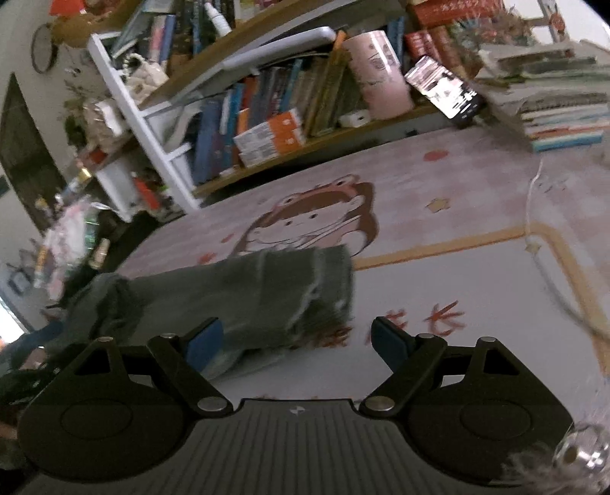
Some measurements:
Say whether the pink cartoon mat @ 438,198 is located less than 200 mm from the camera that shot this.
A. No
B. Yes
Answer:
A
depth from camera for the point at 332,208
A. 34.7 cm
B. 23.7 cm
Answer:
A
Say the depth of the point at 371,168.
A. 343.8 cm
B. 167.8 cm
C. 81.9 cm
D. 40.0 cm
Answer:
D
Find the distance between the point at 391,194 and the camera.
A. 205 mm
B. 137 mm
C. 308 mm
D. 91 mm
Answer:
C
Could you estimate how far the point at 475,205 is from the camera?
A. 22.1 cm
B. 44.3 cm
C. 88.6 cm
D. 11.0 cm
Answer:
A
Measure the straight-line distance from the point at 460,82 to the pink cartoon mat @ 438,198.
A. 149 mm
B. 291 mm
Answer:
B
